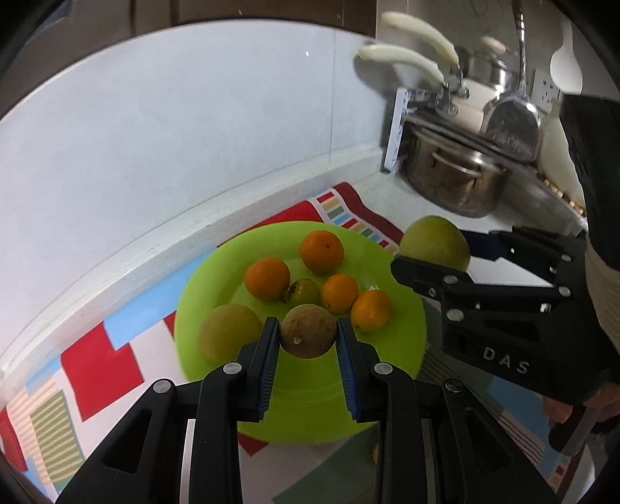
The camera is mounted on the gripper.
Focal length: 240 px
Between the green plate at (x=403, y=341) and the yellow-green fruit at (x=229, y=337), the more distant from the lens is the green plate.
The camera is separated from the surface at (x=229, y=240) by 24.6 centimeters.
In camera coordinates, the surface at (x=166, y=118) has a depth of 14.9 centimeters.
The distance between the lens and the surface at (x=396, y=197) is 35.1 centimeters.
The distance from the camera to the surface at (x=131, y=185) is 16.2 centimeters.
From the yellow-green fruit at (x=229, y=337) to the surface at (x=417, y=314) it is 15.5 centimeters.
